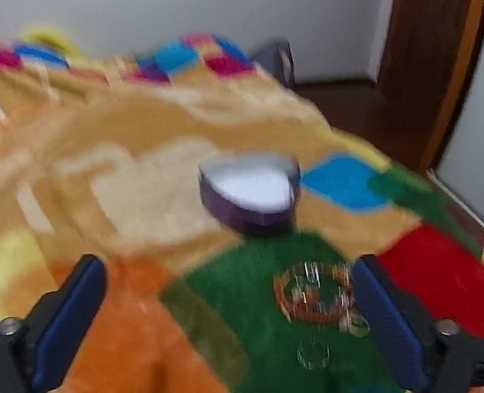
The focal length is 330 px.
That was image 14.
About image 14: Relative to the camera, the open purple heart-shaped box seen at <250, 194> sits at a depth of 30 cm.
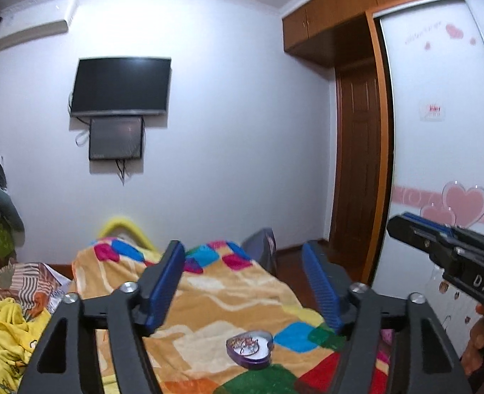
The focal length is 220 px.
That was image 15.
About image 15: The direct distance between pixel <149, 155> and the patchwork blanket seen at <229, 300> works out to 121 cm.
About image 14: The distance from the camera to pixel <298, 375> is 18 cm.
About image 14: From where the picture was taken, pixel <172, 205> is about 32 cm away.
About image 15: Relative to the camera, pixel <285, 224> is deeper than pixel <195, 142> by 52 cm.
